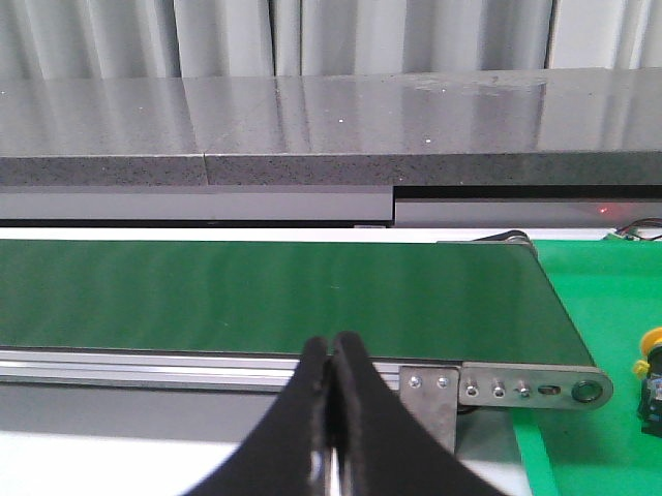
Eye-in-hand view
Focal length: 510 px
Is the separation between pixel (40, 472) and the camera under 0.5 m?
Yes

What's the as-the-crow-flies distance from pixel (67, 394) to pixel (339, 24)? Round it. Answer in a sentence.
The segment joining pixel (67, 394) and pixel (339, 24) has a length of 0.96 m.

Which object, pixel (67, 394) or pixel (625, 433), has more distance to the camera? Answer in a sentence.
Depth comparison of pixel (67, 394) and pixel (625, 433): the farther is pixel (67, 394).

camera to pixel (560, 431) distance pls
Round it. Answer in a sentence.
The distance from the camera to pixel (560, 431) is 0.33 m.

